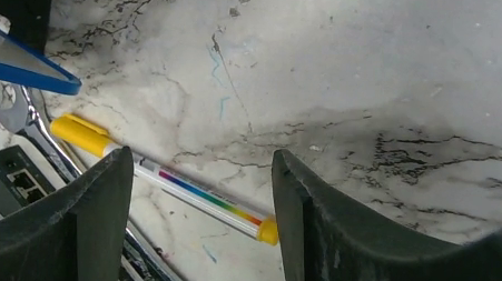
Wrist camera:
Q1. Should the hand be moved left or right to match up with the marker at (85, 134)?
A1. left

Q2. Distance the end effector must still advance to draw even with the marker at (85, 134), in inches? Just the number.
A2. 2.3

